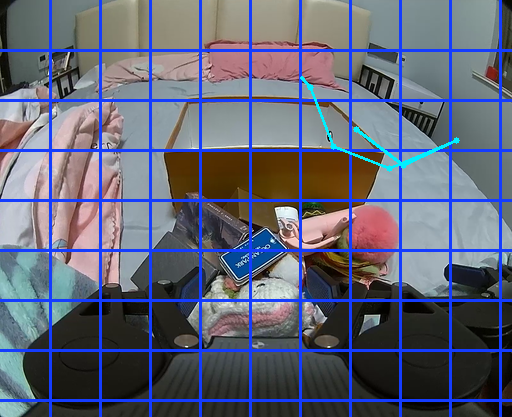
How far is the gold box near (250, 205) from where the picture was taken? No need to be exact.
0.29 metres
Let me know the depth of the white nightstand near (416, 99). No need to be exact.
1.03 metres
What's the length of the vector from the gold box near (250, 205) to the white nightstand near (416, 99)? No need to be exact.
1.35 metres
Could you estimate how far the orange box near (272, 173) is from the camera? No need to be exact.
0.30 metres
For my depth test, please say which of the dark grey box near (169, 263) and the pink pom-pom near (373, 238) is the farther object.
the pink pom-pom
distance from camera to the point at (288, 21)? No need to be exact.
1.00 metres
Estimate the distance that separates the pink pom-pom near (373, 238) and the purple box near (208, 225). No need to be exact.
0.19 metres
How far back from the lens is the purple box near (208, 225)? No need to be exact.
0.25 metres
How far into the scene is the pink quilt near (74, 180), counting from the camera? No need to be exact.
0.26 metres
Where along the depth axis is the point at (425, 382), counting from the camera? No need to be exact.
0.03 metres
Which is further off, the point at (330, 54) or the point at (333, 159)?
the point at (330, 54)
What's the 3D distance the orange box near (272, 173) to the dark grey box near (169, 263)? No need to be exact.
0.16 metres
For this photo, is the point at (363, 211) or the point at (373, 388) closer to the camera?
the point at (373, 388)
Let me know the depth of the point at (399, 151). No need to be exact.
0.57 metres
